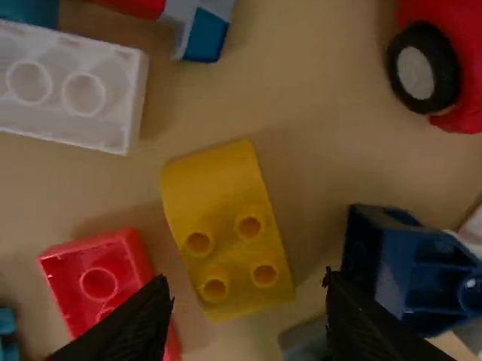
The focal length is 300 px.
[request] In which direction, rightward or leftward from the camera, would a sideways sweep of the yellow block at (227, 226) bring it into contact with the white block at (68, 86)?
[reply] leftward
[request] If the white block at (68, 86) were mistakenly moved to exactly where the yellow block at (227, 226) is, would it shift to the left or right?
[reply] right
